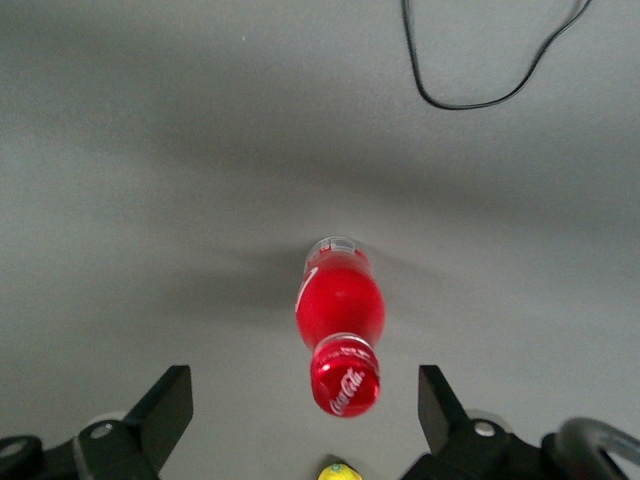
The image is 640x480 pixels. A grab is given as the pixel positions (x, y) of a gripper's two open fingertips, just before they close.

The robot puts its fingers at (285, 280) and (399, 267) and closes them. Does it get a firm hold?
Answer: No

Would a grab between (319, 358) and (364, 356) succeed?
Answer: No

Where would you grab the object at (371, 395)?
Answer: [[287, 357], [397, 345]]

